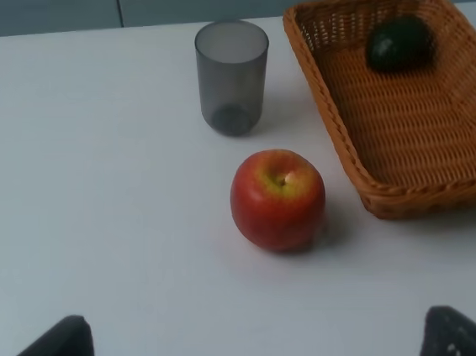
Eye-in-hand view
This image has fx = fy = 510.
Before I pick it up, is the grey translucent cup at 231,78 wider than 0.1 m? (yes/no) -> No.
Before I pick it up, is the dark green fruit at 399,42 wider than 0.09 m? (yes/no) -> No.
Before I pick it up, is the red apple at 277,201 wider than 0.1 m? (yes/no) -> No.
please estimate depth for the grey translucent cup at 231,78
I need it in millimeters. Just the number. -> 452
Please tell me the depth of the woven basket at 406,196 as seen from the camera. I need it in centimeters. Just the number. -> 39.1
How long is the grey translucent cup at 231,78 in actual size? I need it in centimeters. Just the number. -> 10.9
